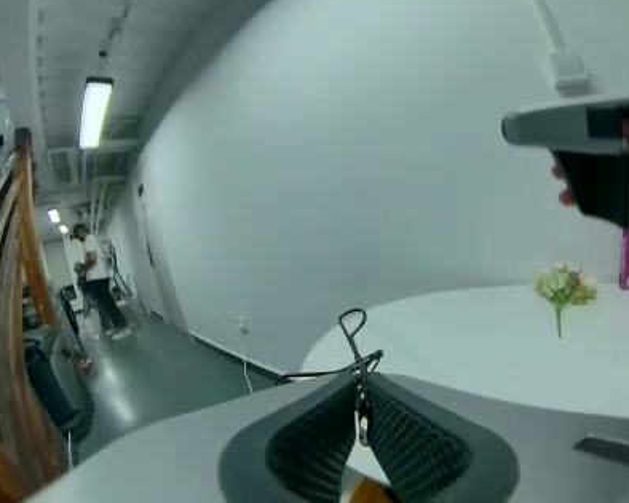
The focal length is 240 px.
- estimated depth of the spot at (518, 233): 0.50 meters.
- 3D dist the spot at (195, 324) to the spot at (267, 245): 1.59 meters.
- distance from camera to the spot at (195, 324): 2.24 meters.
- the spot at (243, 310) camera distance: 1.52 meters.
- depth at the spot at (297, 321): 1.18 meters.
